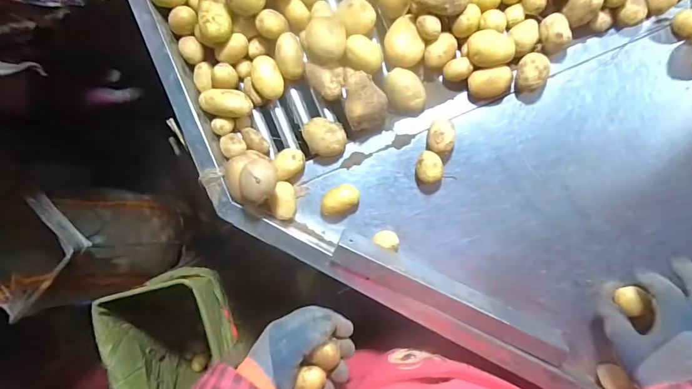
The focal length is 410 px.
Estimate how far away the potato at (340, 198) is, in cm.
53.3
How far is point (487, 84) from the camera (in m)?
0.493
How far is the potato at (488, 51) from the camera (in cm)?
49.1
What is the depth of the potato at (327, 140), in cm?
53.4
